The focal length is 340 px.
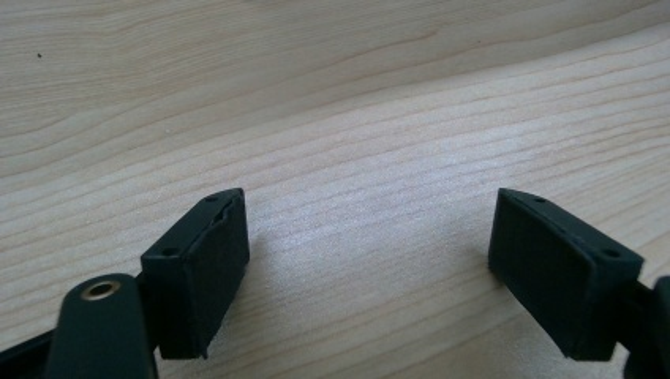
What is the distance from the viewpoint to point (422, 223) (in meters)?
0.108

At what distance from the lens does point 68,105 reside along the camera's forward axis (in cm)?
13.4

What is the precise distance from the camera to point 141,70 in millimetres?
143

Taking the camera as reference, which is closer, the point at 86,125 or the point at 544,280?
the point at 544,280

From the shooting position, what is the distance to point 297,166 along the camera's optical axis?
0.119 metres

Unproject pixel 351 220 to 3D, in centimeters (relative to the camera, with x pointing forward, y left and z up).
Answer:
(10.9, -0.6, -1.0)

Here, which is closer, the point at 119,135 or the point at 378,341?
the point at 378,341

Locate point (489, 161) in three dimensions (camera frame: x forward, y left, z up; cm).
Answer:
(12.0, -5.5, 0.9)

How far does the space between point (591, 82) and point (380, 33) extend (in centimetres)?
9.0

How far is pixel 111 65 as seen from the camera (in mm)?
144

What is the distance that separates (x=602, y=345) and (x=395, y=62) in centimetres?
11.8

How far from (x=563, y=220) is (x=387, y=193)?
2.06 inches

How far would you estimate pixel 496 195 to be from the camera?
11.3 centimetres

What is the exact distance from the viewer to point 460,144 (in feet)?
0.405

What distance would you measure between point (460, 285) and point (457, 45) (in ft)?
0.347

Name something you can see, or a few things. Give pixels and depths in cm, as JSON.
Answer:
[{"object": "desk", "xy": [332, 101], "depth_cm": 13.4}]

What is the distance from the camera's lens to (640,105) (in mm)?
133
